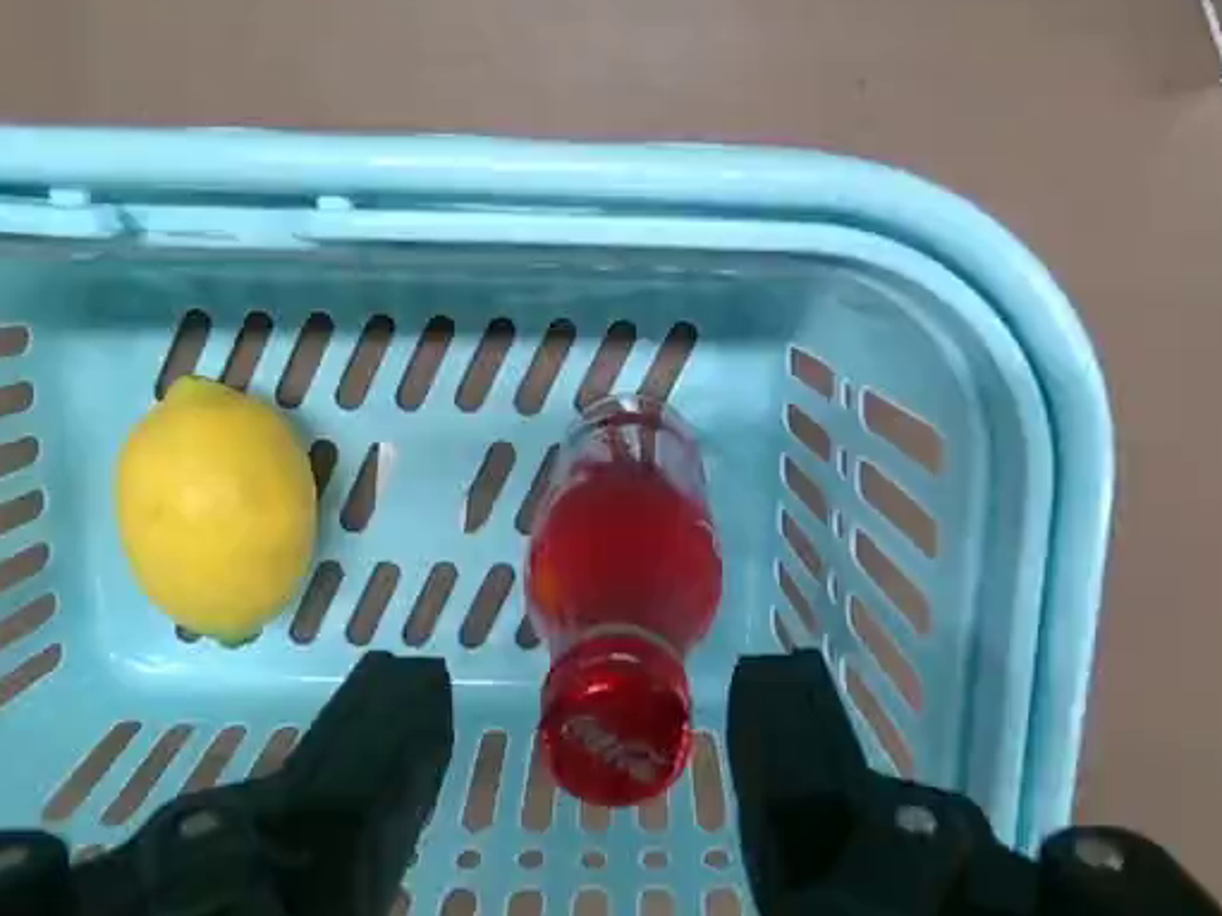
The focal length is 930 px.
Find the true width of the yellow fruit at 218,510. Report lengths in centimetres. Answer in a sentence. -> From the image, the width of the yellow fruit at 218,510 is estimated at 7.5 centimetres.
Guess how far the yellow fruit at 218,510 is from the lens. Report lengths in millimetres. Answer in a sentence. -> The camera is separated from the yellow fruit at 218,510 by 286 millimetres.
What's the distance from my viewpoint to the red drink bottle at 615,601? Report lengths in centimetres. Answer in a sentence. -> The depth of the red drink bottle at 615,601 is 20.2 centimetres.
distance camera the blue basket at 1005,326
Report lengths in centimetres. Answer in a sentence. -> The distance between the lens and the blue basket at 1005,326 is 16.2 centimetres.
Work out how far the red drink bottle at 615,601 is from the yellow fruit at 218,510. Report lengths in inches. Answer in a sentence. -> The direct distance between the red drink bottle at 615,601 and the yellow fruit at 218,510 works out to 6.0 inches.
